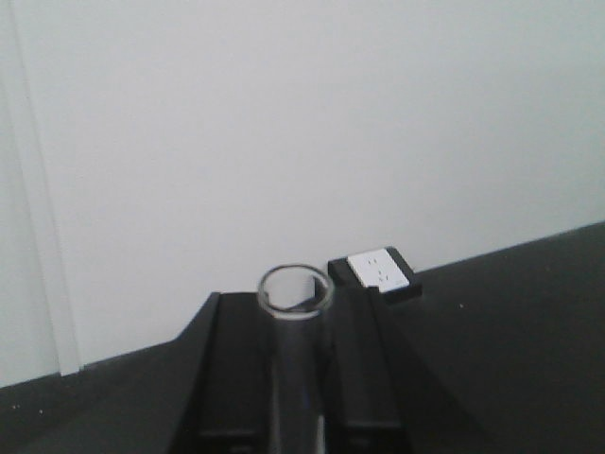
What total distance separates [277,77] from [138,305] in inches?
15.95

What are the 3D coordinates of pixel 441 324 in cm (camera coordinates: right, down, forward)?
(23.4, 18.6, 73.5)

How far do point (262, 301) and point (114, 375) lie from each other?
0.63 metres

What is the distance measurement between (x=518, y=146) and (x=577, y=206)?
283 mm

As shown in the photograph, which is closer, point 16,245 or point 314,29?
point 16,245

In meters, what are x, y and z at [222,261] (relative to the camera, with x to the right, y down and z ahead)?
(-0.112, 0.089, 0.747)

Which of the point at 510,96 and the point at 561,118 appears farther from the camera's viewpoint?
the point at 561,118

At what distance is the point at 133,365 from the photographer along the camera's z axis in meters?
0.67

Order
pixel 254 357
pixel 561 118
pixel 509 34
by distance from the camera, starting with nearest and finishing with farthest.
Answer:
pixel 254 357 < pixel 509 34 < pixel 561 118

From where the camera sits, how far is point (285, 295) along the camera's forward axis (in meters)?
0.11

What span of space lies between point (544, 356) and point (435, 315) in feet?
0.56

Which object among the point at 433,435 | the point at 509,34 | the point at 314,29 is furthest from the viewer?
the point at 509,34

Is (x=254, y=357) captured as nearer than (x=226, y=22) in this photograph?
Yes

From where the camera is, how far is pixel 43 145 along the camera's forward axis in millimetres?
600

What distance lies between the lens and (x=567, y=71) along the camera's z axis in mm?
1037

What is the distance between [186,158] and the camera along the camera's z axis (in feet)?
2.26

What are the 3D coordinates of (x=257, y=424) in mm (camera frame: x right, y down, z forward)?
(-6, 36, 78)

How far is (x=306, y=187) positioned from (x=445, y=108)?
32.9 centimetres

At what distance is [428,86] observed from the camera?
87.0 cm

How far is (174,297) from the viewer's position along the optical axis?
72.0cm

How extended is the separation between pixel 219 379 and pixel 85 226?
0.61 metres

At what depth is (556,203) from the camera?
111.1 cm

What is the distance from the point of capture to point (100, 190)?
64.1cm
